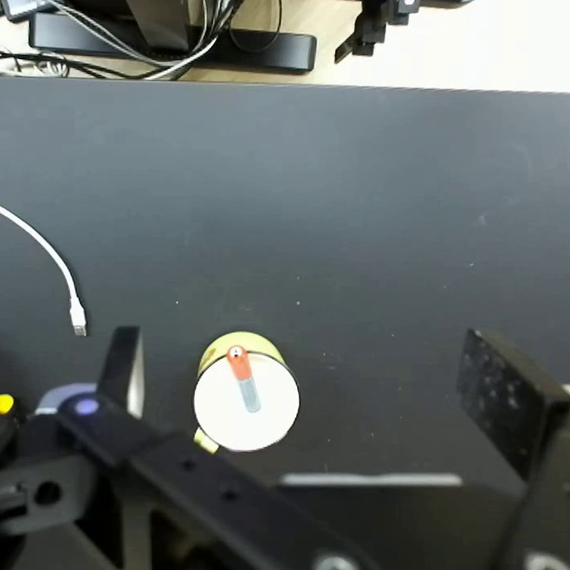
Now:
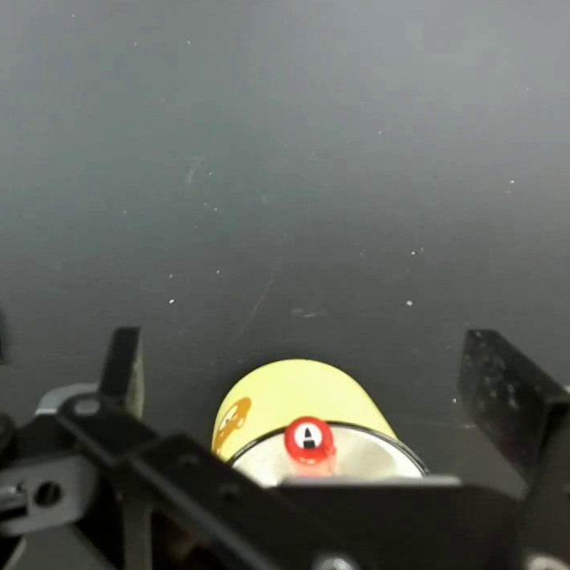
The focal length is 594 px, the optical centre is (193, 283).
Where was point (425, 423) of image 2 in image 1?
[309, 366]
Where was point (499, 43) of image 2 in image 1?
[333, 177]
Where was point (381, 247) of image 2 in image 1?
[282, 274]
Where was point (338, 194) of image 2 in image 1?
[259, 248]
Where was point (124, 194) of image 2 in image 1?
[153, 248]
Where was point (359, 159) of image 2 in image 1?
[269, 231]
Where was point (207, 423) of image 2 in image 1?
[195, 367]
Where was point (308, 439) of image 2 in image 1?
[236, 354]
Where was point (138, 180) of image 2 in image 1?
[160, 240]
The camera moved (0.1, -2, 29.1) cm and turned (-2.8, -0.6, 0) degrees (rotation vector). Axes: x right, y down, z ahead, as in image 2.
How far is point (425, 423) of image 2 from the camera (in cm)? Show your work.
Match in image 1: (309, 366)
Lens distortion: small
Without the rotation = (309, 366) rotated by (2.8, 0.6, 0) degrees = (315, 337)
Shift in x = 315 - 425 = -110 px
Pixels from centre = 315 - 193 = 122 px
Depth = (focal length · move right - pixels from centre · move ahead) / shift = (594 · 0.1 - 122 · 29.1) / (-110) = (59.4 - 3550.2) / (-110) = -3490.8 / (-110) = 31.7 cm
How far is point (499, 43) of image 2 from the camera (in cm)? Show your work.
Match in image 1: (333, 177)
Lens distortion: small
Without the rotation = (333, 177) rotated by (2.8, 0.6, 0) degrees = (341, 146)
Shift in x = 341 - 499 = -158 px
Pixels from centre = 341 - 193 = 148 px
Depth = (focal length · move right - pixels from centre · move ahead) / shift = (594 · 0.1 - 148 · 29.1) / (-158) = (59.4 - 4306.8) / (-158) = -4247.4 / (-158) = 26.9 cm
